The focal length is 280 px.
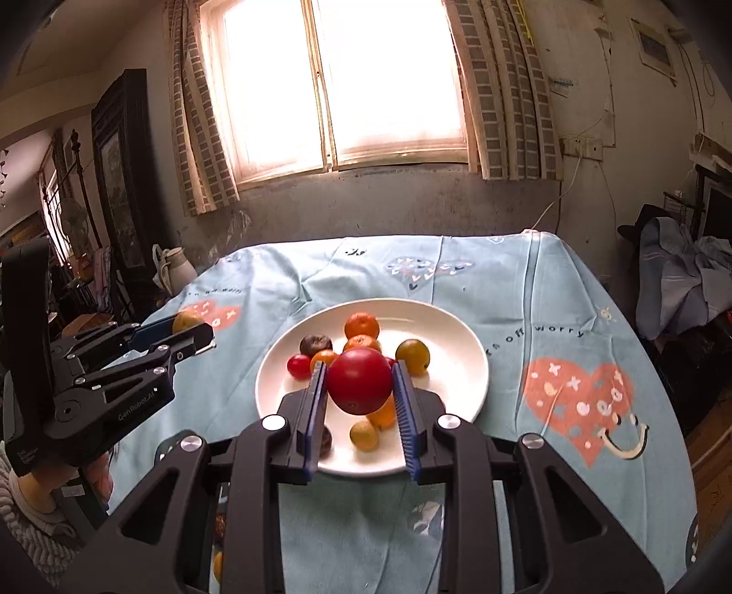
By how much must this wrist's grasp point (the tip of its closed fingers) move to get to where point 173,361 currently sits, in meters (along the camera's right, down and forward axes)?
(-0.117, 0.002, 0.013)

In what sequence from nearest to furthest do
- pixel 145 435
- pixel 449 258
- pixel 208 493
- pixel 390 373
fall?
1. pixel 208 493
2. pixel 390 373
3. pixel 145 435
4. pixel 449 258

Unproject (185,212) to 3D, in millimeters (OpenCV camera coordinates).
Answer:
(-830, -404, 1083)

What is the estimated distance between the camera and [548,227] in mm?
906

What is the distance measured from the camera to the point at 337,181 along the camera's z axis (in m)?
1.071

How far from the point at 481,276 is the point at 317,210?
34.97 inches

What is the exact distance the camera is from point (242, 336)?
0.412 metres

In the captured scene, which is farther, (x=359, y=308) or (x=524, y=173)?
(x=524, y=173)

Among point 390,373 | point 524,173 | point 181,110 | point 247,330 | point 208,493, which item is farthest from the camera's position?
point 181,110

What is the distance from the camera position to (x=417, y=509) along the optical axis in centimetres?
17.9

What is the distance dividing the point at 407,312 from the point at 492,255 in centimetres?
24.9

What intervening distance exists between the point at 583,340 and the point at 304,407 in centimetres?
35.6

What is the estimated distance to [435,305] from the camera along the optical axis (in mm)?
399

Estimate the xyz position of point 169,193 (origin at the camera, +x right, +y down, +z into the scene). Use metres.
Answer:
(-1.136, -0.615, 1.283)

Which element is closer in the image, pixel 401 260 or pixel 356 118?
pixel 401 260

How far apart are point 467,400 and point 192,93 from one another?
1.441 meters

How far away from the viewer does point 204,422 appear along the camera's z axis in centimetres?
28.1

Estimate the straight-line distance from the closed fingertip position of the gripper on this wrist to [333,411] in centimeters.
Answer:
17.8

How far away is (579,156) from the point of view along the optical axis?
0.735 meters

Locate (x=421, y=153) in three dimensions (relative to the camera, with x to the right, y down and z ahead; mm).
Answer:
(218, -540, 931)

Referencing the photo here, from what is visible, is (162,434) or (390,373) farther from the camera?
(162,434)

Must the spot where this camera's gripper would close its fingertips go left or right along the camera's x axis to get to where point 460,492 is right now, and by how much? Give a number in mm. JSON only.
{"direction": "right", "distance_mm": 21}

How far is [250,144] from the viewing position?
3.753ft

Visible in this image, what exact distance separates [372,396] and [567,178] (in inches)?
45.00

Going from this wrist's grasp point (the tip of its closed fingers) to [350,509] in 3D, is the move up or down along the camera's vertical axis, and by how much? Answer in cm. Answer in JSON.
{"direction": "down", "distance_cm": 14.2}

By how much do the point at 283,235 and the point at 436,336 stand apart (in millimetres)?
1080

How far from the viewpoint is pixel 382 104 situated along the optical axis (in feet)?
2.901
